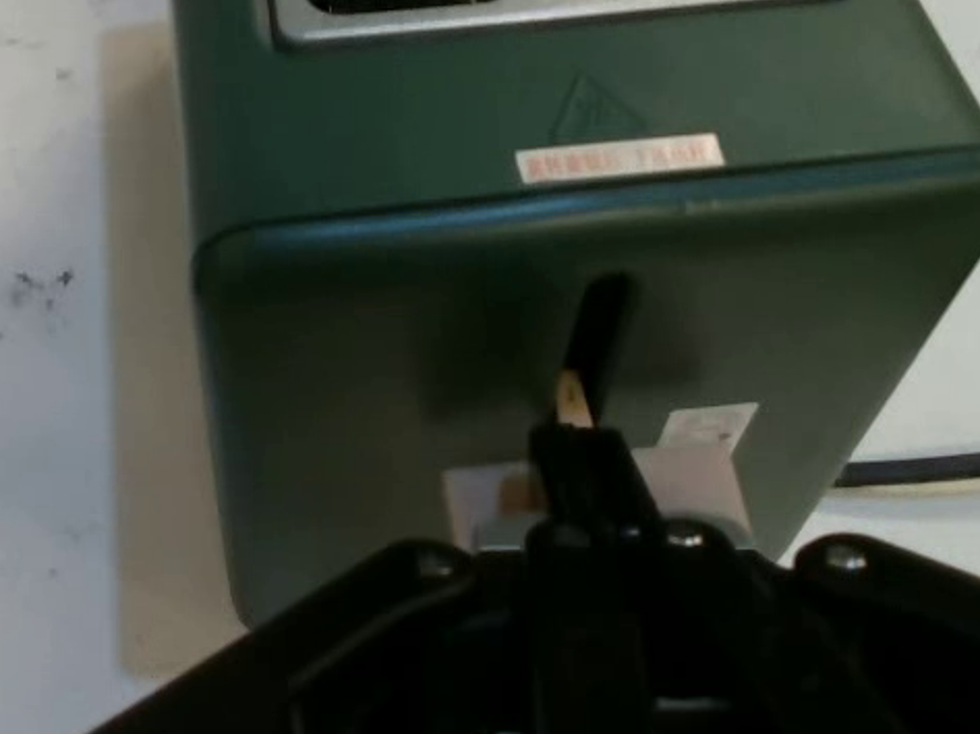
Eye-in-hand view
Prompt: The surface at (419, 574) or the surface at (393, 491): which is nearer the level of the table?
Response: surface at (393, 491)

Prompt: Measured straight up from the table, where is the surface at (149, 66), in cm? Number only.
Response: 0.0

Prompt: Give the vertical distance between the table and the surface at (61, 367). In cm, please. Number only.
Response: 0.0

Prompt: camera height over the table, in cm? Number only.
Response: 31.2

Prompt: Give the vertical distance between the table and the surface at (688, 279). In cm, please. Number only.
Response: 15.3

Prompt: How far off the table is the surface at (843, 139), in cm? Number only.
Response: 16.7

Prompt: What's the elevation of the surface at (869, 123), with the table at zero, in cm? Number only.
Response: 16.7

